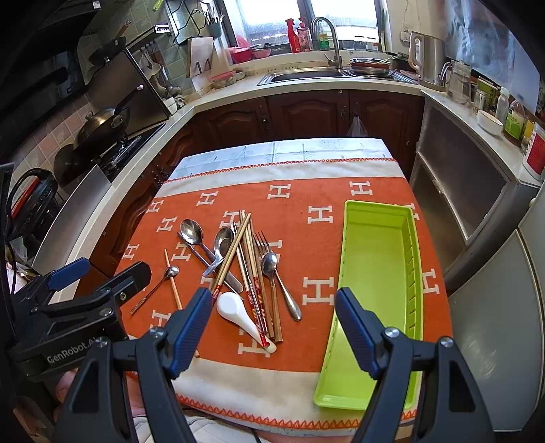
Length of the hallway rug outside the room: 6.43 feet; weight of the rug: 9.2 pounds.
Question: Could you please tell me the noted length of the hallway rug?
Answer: 6.43 feet

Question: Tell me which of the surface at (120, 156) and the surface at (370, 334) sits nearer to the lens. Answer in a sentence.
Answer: The surface at (370, 334) is closer to the camera.

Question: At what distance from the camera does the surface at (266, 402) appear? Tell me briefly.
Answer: About 20.4 cm.

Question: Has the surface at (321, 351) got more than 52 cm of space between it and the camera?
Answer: no

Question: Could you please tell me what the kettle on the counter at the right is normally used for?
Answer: Boiling water

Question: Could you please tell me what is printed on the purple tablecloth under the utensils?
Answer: The cloth is orange-red, not purple.

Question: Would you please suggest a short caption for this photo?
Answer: Robot gripper above utensils in a kitchen

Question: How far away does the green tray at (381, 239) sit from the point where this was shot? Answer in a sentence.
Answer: I'd say 31.9 cm.

